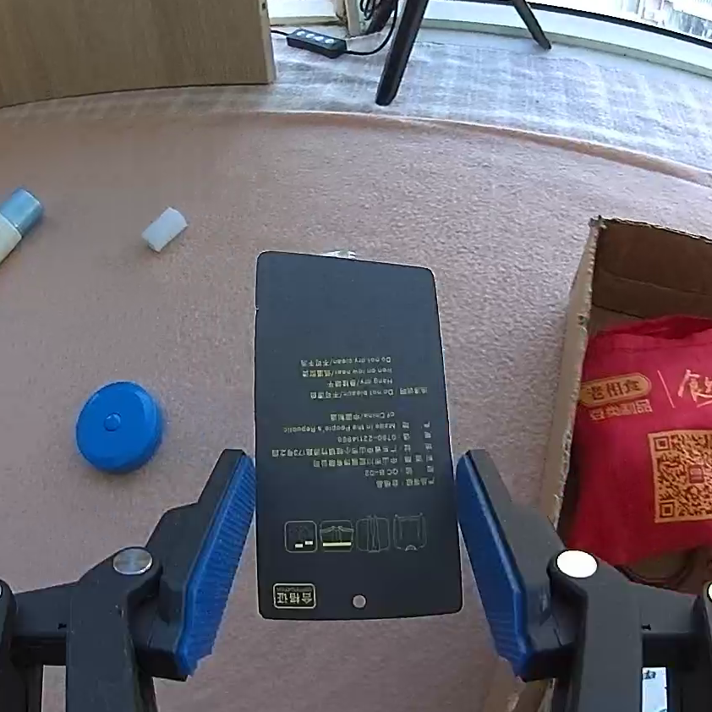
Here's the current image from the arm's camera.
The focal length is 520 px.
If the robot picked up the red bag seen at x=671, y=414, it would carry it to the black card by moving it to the left in the frame.
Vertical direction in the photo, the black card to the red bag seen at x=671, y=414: up.
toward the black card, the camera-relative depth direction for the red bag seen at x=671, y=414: closer
